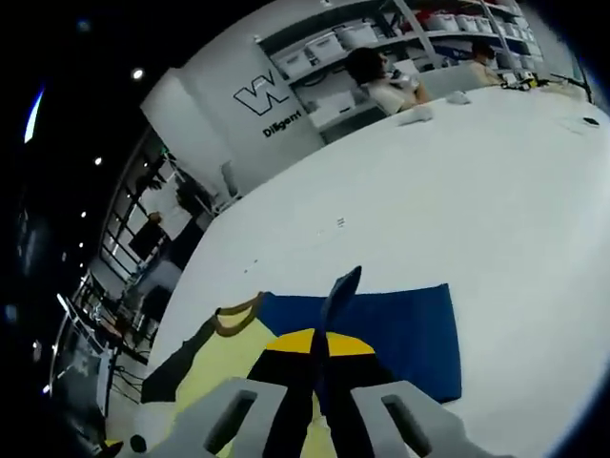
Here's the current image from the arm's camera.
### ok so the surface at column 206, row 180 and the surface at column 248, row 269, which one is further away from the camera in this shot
the surface at column 206, row 180

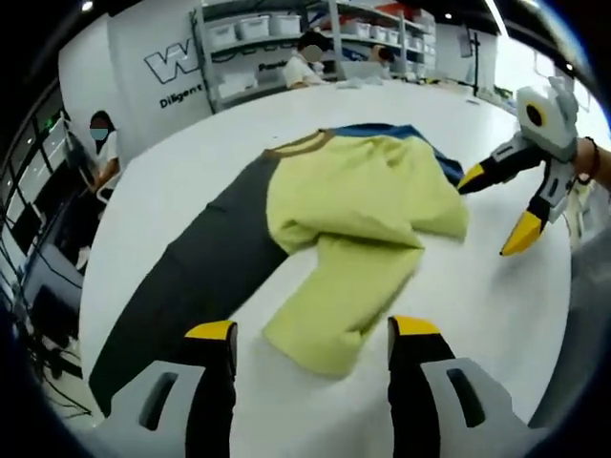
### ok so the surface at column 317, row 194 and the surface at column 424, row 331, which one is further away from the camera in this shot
the surface at column 317, row 194

